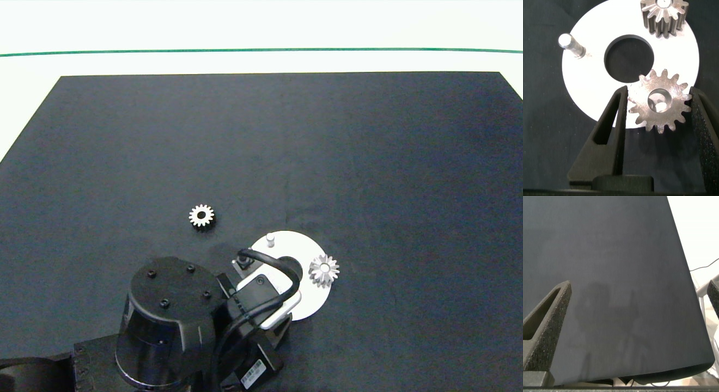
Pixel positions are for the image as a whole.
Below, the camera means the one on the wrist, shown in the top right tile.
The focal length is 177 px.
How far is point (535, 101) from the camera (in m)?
0.183
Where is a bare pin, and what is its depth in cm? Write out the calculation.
Pixel: (571, 44)
Edges: (559, 36), (584, 54)
Span in pixels = √((584 - 559)² + (54 - 36)²) = 31 px
Physical span ≈ 3.0 cm
Depth = focal length × physical span / span in pixels = 177 × 3.0 / 31 = 17.1 cm
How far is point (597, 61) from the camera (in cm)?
18.0
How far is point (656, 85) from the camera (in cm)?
11.6
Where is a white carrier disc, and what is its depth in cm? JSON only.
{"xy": [583, 81], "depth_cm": 17.7}
